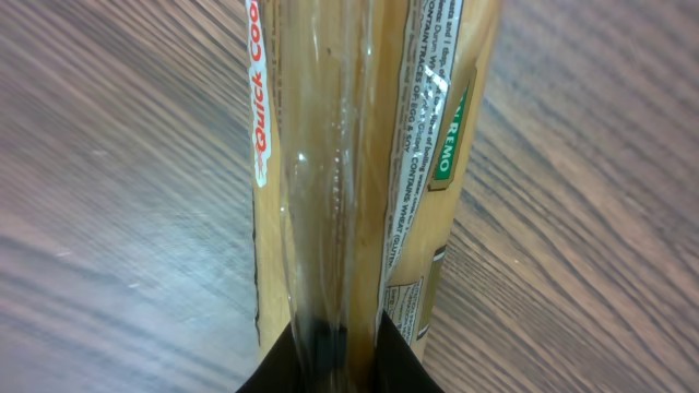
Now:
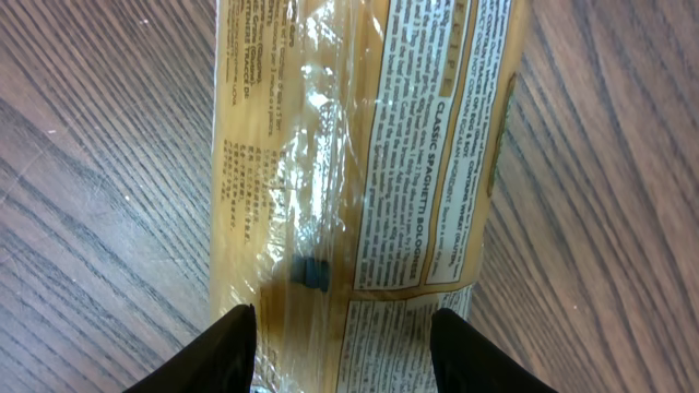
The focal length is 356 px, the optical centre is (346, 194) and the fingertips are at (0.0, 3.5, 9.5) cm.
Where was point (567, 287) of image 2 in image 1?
[502, 247]
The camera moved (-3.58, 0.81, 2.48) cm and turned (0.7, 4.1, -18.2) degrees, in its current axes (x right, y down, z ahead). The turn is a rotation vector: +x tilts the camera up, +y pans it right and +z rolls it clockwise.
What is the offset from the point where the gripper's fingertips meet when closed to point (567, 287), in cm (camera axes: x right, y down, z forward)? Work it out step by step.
Match in image 1: (502, 247)
Lens distortion: small
Without the rotation = (502, 247) rotated by (-0.7, -4.1, 18.2) degrees = (449, 291)
Parallax in x = 449 − 567 = -118 px
Pixels from centre = 449 − 346 = 103 px
Depth = (focal length × move right − pixels from centre × move ahead) ÷ parallax = (356 × (-3.58) − 103 × 2.48) ÷ (-118) = (-1274.48 − 255.44) ÷ (-118) = -1529.92 ÷ (-118) = 13.0 cm
Right of the camera = (x − centre x) × depth ÷ focal length = (567 − 346) × 13.0 ÷ 356 = 8.1 cm
Down from the camera = (y − centre y) × depth ÷ focal length = (287 − 194) × 13.0 ÷ 356 = 3.4 cm
Offset = (right, down, depth) − fingertips = (8.1, 3.4, 13.0) − (0.0, 3.5, 9.5) = (8.1, -0.1, 3.5) cm
Would closing now pinch that exact spot? no
